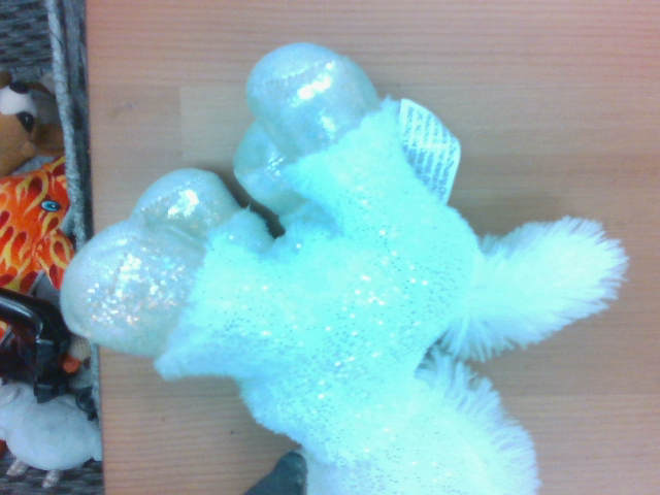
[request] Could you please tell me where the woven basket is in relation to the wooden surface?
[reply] The woven basket is next to the wooden surface, on its left side.
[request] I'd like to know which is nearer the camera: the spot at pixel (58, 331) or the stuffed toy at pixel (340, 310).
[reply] the stuffed toy at pixel (340, 310)
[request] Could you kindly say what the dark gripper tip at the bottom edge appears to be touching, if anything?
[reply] The sparkly plush toy
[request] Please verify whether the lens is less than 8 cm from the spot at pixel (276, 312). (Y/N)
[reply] N
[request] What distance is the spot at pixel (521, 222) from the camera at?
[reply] approx. 25.4 cm
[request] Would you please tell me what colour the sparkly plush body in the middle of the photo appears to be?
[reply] Pale turquoise
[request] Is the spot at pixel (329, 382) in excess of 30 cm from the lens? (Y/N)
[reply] N
